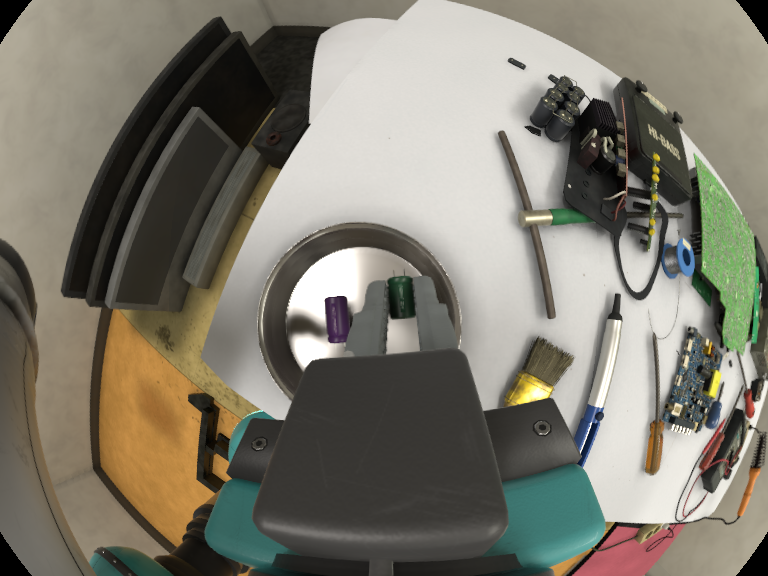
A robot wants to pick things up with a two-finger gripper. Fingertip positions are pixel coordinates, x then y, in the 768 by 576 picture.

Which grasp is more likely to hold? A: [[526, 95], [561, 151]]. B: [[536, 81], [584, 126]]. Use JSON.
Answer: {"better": "A", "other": "blocked"}

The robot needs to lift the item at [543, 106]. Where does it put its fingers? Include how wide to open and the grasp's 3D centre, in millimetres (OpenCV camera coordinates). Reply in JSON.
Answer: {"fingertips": [[523, 104], [573, 146]], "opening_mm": 72, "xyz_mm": [180, -178, 223]}

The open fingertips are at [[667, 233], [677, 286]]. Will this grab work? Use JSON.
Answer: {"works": true}

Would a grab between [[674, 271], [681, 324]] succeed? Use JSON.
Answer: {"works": false, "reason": "finger_hits_object"}

